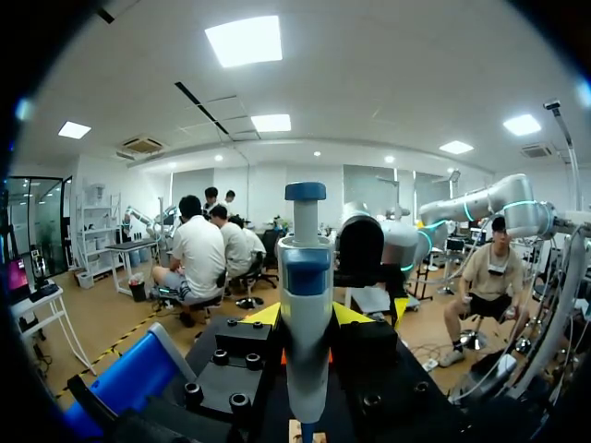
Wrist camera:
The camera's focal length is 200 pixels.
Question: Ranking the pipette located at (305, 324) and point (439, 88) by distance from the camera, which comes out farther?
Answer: Point (439, 88)

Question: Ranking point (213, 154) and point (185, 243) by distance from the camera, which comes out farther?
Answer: Point (213, 154)

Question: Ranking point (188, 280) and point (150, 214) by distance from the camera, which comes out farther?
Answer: Point (150, 214)

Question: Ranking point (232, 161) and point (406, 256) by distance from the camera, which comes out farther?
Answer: Point (232, 161)

